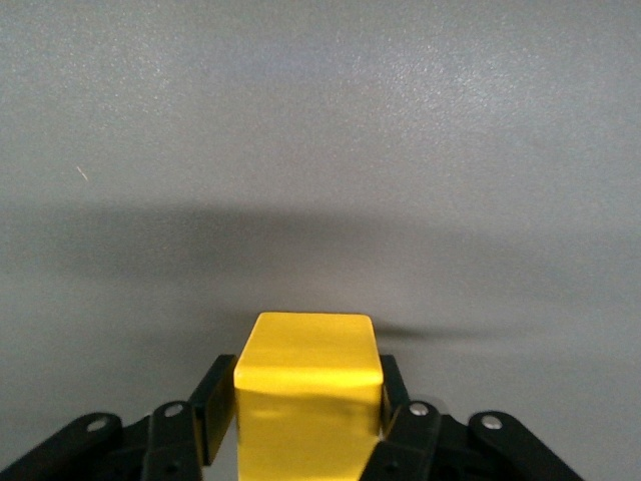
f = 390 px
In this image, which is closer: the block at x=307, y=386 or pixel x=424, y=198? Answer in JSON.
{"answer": "block at x=307, y=386"}
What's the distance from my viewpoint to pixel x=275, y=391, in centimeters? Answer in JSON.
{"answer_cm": 12.7}
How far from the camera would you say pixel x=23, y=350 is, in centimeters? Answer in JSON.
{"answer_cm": 17.7}
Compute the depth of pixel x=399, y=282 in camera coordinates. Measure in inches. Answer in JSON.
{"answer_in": 6.8}
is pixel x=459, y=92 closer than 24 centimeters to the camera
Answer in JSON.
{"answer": true}
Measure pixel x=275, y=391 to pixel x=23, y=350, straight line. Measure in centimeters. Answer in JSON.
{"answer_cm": 13.3}
